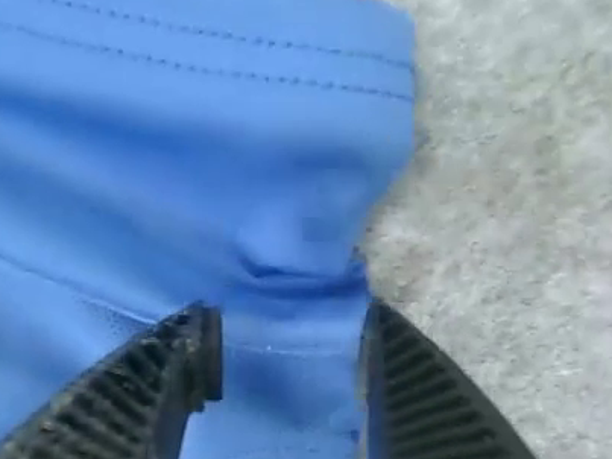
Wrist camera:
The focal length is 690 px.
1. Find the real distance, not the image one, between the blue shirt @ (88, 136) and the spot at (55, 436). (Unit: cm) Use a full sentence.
The vector from the blue shirt @ (88, 136) to the spot at (55, 436) has a length of 6.5 cm.
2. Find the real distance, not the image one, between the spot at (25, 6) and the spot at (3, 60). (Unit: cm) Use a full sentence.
The vector from the spot at (25, 6) to the spot at (3, 60) has a length of 1.1 cm.
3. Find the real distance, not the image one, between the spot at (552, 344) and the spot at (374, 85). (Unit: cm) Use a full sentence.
The vector from the spot at (552, 344) to the spot at (374, 85) has a length of 8.1 cm.
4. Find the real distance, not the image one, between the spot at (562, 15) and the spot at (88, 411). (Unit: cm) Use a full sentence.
The vector from the spot at (562, 15) to the spot at (88, 411) has a length of 11.0 cm.
